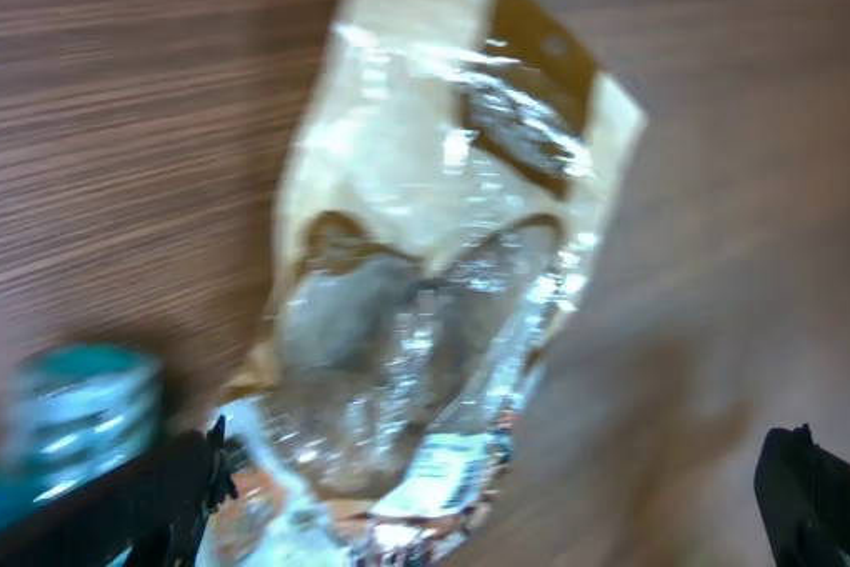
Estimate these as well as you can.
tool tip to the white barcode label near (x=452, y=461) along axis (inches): 4
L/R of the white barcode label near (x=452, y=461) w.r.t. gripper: left
